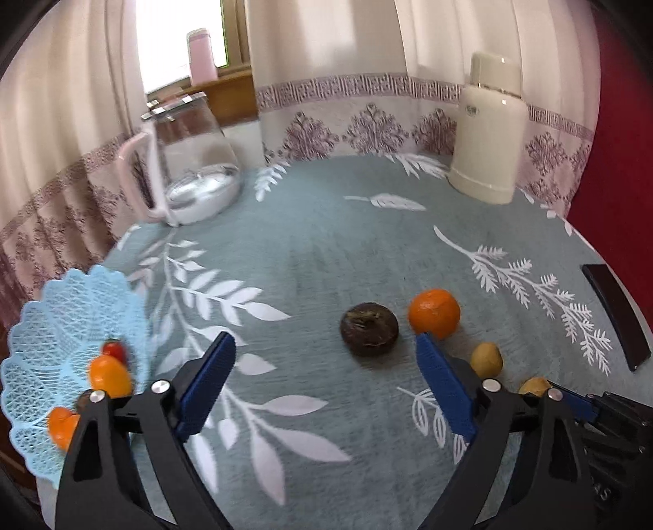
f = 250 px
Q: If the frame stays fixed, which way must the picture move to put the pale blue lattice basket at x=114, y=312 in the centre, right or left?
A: right
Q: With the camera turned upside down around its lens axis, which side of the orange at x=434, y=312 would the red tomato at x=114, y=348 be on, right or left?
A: right
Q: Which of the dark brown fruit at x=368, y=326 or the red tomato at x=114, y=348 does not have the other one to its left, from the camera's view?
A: the red tomato
